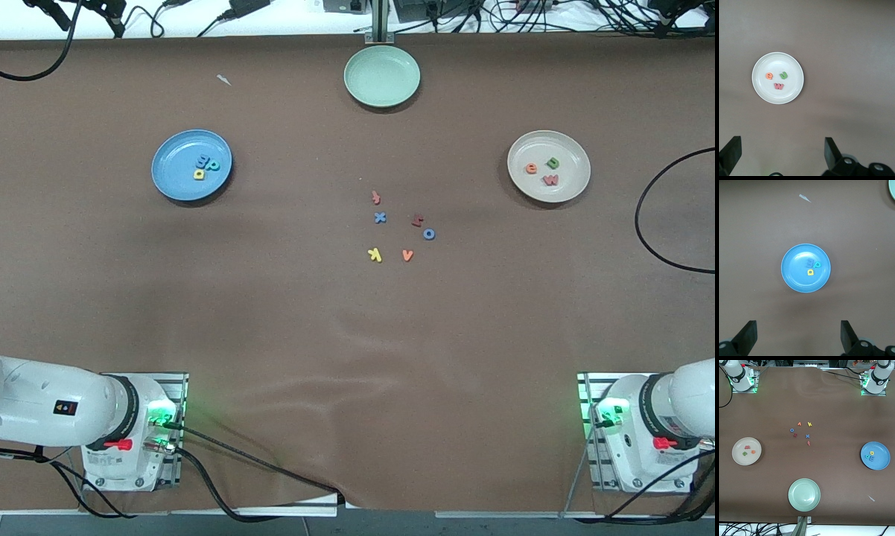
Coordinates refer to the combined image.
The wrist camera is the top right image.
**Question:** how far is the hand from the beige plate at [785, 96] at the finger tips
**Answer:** approx. 16 inches

